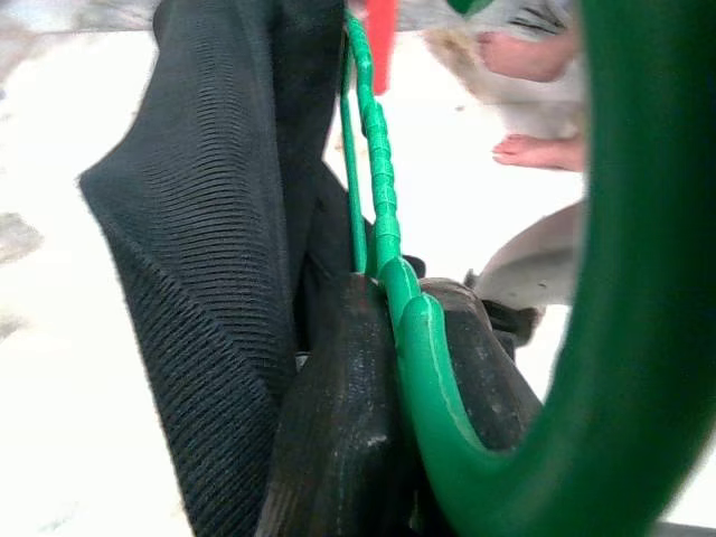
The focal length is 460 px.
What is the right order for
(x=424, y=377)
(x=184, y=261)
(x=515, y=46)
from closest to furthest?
(x=424, y=377), (x=184, y=261), (x=515, y=46)

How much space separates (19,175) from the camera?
0.904m

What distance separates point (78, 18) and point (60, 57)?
0.389 feet

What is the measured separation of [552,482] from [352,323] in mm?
32

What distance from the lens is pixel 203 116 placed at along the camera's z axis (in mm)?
111

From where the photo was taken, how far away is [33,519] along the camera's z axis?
696 millimetres

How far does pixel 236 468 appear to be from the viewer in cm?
7.1

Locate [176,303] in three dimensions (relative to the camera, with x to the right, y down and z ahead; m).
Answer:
(-0.031, 0.006, 0.076)

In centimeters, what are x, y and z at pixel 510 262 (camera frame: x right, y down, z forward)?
(12.3, -0.4, 37.4)

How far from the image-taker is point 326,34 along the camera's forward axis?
14.8cm

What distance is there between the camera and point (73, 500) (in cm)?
71.0

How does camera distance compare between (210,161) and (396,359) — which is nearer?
(396,359)

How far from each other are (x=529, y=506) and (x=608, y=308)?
26mm

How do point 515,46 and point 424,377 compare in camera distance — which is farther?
point 515,46

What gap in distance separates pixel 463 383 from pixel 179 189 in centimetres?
6.9

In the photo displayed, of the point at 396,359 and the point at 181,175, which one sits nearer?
the point at 396,359

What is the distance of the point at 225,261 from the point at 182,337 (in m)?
0.016

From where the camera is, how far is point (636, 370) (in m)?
0.043

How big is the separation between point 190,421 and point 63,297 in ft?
3.002

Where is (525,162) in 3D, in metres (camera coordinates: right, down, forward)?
(0.363, -0.230, 1.003)

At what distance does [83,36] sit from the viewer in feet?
3.387

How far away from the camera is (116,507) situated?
71.0 centimetres

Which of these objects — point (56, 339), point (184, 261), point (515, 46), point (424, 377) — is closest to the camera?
point (424, 377)
